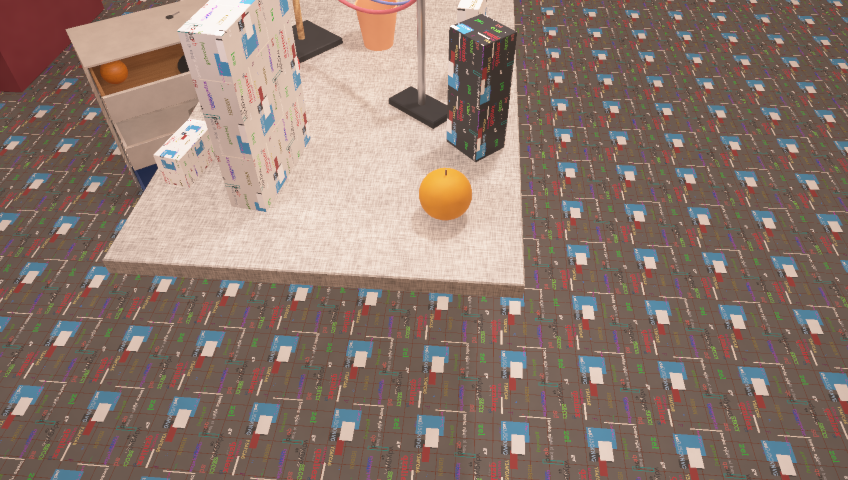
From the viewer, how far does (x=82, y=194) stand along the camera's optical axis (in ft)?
6.994

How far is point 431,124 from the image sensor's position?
107.1 cm

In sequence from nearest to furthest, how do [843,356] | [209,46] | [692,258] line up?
[209,46], [843,356], [692,258]

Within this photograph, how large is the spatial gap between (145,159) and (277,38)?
123.3cm

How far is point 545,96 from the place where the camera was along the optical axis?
254.6 cm

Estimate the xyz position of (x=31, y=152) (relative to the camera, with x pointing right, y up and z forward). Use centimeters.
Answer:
(-146.5, 32.7, 229.9)

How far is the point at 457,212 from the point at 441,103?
0.305 meters

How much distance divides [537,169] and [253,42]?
5.069 feet

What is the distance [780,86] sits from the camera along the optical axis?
259.1cm

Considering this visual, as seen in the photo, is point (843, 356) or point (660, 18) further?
point (660, 18)

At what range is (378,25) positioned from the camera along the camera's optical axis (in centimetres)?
121.9

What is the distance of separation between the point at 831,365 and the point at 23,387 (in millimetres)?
2127

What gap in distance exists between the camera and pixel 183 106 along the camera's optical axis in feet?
7.092

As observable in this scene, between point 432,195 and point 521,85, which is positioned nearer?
point 432,195

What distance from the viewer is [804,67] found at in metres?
2.697

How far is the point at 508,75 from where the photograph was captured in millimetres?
935

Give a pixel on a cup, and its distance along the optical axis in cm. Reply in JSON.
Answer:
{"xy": [377, 25], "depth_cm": 121.9}

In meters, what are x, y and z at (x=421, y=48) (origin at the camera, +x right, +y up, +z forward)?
(-0.004, 0.318, 1.023)
